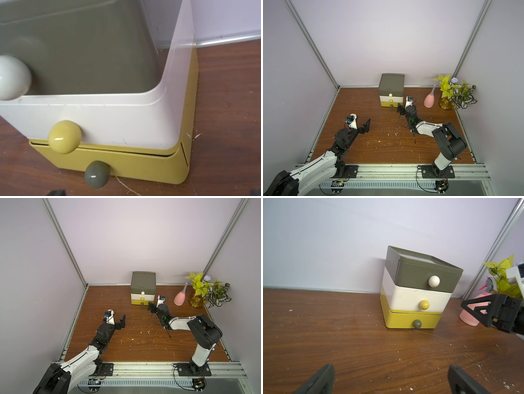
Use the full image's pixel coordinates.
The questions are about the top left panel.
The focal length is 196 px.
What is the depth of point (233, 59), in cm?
35.7
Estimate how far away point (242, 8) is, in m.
0.36
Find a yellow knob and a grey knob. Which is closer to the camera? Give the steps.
Yellow knob: pixel (63, 136), depth ≈ 17.6 cm
Grey knob: pixel (97, 174), depth ≈ 22.2 cm
Compare the depths: 17.6 < 22.2
Closer: yellow knob
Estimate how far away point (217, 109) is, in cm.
29.1
